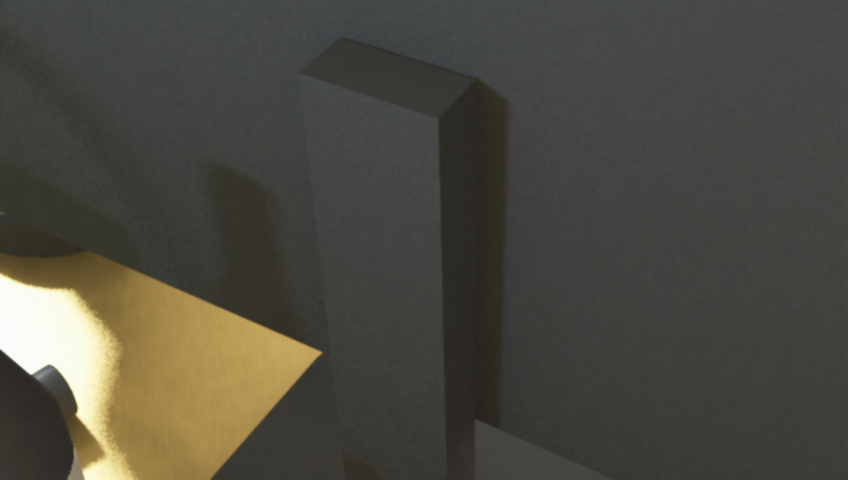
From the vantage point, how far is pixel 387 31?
0.414m

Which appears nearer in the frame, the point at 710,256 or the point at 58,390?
the point at 710,256

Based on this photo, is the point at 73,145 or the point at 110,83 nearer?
the point at 110,83

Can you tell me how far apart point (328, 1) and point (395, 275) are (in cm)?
10.3

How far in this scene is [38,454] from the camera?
467 millimetres

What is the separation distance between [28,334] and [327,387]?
189 millimetres

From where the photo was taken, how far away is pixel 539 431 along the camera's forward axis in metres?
0.506

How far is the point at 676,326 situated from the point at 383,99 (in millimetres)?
132

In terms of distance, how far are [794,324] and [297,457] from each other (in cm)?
30.8

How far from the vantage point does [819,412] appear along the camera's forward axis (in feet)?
1.364

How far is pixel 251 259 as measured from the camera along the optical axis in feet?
1.775

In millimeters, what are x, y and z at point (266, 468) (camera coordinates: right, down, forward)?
(-81, 118, 622)

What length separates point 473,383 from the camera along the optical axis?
1.657 ft

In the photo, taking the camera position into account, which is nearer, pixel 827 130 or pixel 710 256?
pixel 827 130

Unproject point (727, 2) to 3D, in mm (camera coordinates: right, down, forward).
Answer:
(85, -67, 340)

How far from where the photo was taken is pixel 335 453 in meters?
0.628

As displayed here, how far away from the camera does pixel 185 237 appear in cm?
55.9

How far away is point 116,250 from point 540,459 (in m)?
0.239

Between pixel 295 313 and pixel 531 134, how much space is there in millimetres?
183

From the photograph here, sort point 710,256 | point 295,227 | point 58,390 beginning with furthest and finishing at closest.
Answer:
1. point 58,390
2. point 295,227
3. point 710,256

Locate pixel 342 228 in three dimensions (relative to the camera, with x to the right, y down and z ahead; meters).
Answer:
(-0.030, -0.004, 0.449)

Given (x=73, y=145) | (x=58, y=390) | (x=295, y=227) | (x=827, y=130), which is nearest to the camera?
(x=827, y=130)

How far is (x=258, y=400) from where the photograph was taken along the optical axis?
669mm
